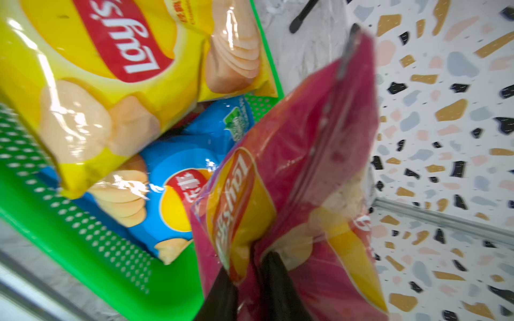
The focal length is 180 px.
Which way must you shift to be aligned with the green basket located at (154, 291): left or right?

Left

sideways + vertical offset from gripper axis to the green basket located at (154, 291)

Left by 0.106 meters, then down by 0.115 meters

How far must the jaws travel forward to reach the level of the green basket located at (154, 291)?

0.049 meters

